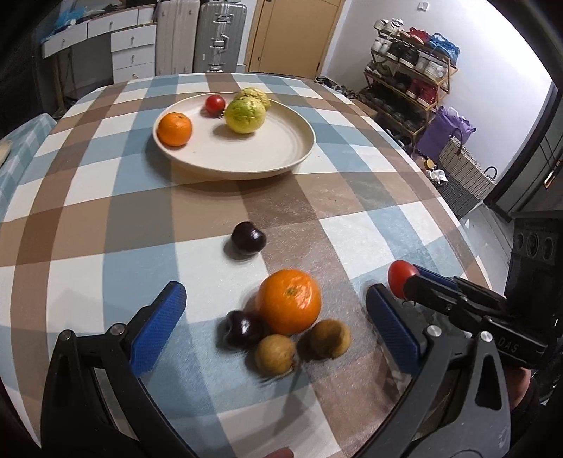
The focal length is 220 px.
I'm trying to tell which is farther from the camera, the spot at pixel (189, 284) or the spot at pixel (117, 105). The spot at pixel (117, 105)
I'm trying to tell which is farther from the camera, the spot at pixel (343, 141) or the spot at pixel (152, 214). The spot at pixel (343, 141)
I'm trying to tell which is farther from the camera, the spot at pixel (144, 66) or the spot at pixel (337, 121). The spot at pixel (144, 66)
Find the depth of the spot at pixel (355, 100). 145.7 centimetres
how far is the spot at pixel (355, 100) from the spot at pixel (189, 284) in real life 179.4 centimetres
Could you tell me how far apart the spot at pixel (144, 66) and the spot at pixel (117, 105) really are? 141.4 centimetres
